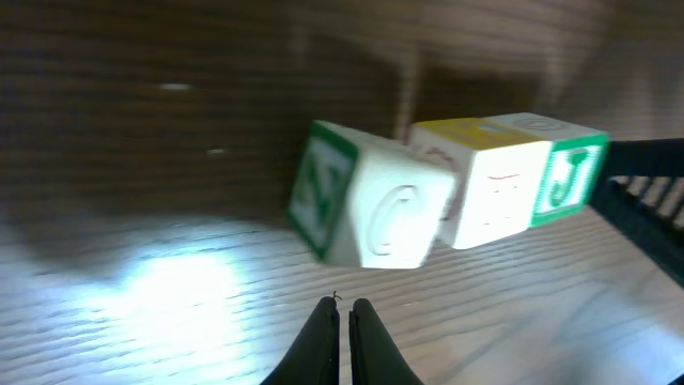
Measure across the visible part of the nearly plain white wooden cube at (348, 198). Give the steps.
Actual size ≈ 4.1 cm
Edge pixels: (294, 182), (437, 225)
Apparent size = √((437 − 294)² + (225 − 182)²) = 149 px
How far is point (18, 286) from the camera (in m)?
0.080
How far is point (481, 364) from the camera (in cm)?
20.6
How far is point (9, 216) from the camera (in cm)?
7.4
